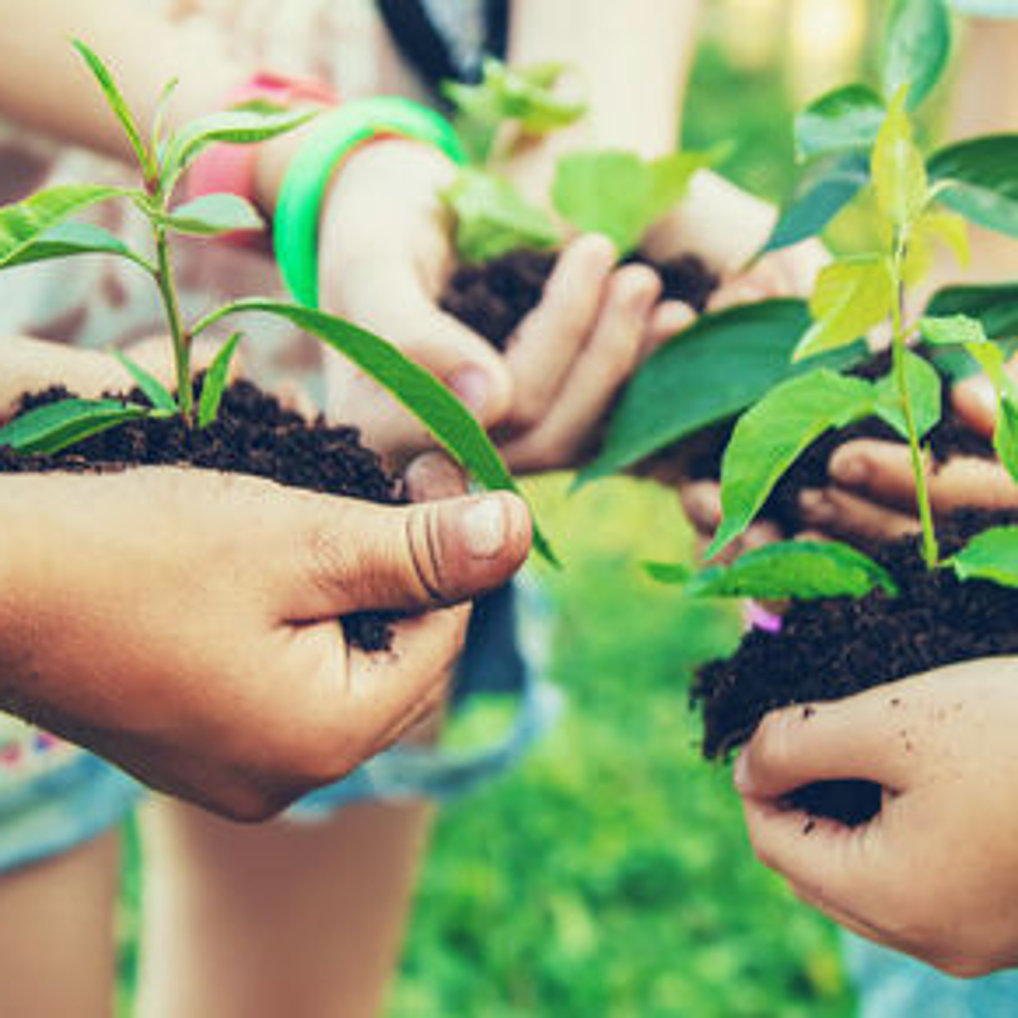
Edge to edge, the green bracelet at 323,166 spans 2.5 in.
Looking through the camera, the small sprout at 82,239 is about 17.1 in away.
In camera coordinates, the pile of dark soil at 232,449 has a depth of 19.4 in.
